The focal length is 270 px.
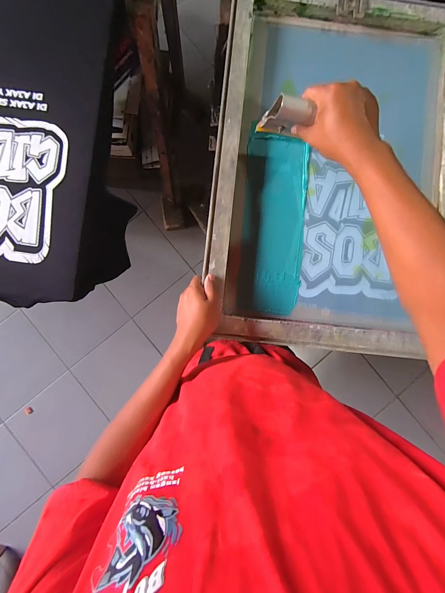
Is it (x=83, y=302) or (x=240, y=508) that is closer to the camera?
(x=240, y=508)

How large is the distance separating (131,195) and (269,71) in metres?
0.965

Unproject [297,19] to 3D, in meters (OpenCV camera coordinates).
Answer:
(0.144, -0.546, 0.495)

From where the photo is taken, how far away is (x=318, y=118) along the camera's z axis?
13.27 inches

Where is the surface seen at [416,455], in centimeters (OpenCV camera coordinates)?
(16.6, 13.5, 25.2)

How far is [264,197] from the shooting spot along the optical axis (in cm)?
49.8

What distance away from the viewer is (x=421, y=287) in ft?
0.978

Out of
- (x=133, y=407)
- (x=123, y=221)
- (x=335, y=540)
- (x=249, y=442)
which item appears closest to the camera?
(x=335, y=540)

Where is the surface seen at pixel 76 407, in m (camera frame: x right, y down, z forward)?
(-0.757, 0.554, 1.379)

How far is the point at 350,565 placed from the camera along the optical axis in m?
0.171

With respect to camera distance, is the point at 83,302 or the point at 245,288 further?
the point at 83,302

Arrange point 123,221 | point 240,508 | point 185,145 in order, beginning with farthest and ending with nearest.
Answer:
point 185,145
point 123,221
point 240,508

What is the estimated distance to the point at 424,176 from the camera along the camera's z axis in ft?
1.721

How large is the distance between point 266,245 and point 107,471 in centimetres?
41.3

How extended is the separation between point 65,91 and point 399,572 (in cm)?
72.7

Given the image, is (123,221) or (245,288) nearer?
(245,288)

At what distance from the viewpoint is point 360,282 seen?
0.517 meters

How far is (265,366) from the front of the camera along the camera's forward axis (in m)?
0.403

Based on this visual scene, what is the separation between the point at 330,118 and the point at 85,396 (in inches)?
61.00

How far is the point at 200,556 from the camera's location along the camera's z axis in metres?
0.186

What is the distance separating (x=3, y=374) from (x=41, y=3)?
1.558m

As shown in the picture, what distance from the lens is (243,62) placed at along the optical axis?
463 mm

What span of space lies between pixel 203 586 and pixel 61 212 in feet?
1.721
